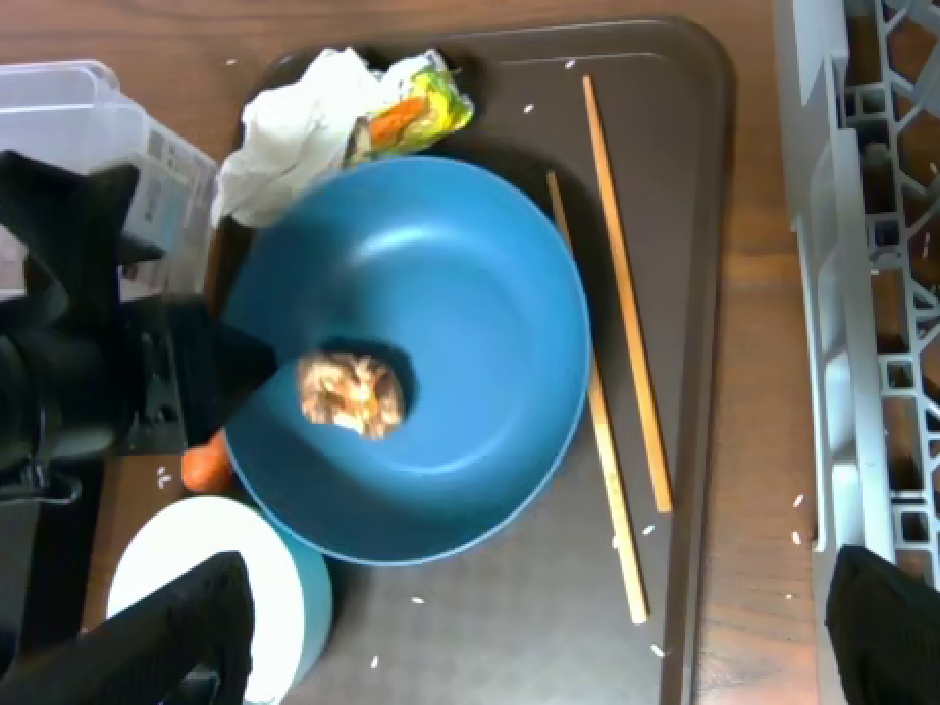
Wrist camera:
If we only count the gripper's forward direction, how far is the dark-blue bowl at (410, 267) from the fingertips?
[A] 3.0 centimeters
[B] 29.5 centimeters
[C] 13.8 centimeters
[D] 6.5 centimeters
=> B
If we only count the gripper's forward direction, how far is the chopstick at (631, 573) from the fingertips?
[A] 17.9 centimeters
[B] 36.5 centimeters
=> A
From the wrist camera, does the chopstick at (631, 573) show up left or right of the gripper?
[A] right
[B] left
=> A
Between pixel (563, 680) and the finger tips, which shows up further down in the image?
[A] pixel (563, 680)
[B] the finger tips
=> A
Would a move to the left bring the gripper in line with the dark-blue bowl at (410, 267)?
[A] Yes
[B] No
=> A
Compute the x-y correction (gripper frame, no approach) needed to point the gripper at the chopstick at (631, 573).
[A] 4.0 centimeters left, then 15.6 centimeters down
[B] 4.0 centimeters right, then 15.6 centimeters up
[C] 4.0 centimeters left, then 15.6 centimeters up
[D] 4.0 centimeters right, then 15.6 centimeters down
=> D
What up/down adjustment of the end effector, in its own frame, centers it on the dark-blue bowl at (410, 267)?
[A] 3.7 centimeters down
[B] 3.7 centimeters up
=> A
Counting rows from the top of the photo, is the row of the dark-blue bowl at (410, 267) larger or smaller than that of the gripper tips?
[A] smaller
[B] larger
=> A
